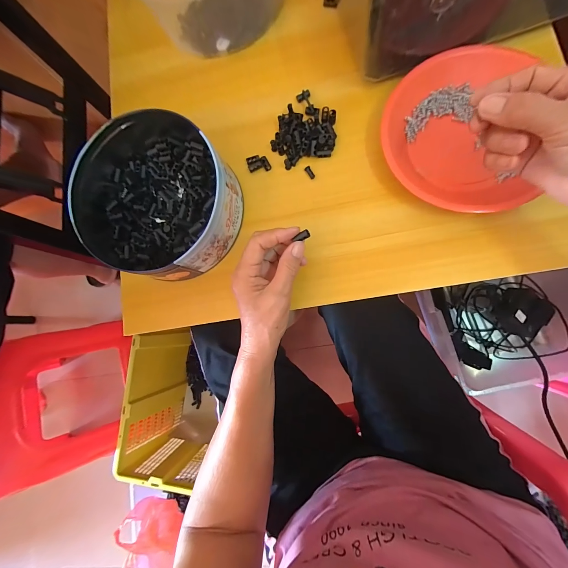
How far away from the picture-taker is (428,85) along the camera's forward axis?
31.5 centimetres

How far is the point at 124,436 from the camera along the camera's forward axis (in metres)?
0.64

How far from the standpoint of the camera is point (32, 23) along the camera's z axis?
0.41 meters

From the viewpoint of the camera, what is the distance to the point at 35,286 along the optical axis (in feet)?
3.22

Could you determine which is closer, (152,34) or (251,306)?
(251,306)

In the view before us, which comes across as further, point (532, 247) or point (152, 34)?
point (152, 34)

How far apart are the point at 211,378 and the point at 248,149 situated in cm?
33.1

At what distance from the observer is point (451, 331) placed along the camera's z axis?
1.860ft

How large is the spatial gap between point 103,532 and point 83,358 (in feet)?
2.76

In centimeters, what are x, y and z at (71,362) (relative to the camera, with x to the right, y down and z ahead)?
(-76.9, 28.5, 94.0)

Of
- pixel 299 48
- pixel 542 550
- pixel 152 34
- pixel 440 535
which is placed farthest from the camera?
pixel 152 34

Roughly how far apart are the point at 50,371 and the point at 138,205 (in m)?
0.92

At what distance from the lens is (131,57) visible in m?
0.39

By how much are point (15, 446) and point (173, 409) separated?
0.36 metres

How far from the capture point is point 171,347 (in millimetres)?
763

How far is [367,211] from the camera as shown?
32.7 cm

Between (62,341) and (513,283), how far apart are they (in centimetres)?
103.1

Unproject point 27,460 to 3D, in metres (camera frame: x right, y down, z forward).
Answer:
(-0.521, 0.358, 0.528)

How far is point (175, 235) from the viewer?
1.081ft

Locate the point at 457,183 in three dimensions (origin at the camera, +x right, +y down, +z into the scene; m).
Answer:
(0.208, -0.120, 0.310)

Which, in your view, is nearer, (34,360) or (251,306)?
(251,306)

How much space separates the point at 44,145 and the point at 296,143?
76.3cm

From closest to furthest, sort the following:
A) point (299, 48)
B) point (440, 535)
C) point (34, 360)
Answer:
point (440, 535) < point (299, 48) < point (34, 360)
